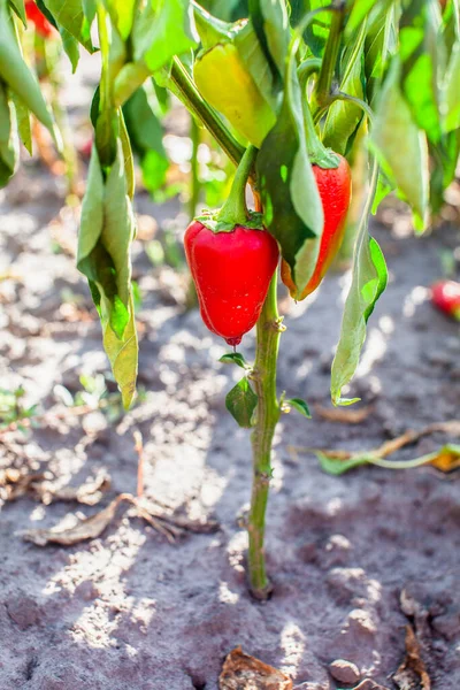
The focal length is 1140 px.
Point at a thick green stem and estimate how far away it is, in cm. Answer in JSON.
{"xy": [263, 436], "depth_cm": 78.4}
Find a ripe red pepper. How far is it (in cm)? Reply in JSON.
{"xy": [332, 222], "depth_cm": 66.2}
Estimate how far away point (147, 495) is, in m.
0.931
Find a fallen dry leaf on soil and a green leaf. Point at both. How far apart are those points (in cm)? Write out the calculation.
Fallen dry leaf on soil: pixel (107, 516), depth ≈ 89.3 cm
Green leaf: pixel (291, 185), depth ≈ 60.2 cm
Difference in the image plane ≈ 25.3 cm
Depth difference = 89.3 - 60.2 = 29.1 cm
Distance = sqrt(difference in the image plane^2 + depth difference^2) = sqrt(25.3^2 + 29.1^2) = 38.6 cm
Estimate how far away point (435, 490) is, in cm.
97.2
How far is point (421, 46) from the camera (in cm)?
56.7
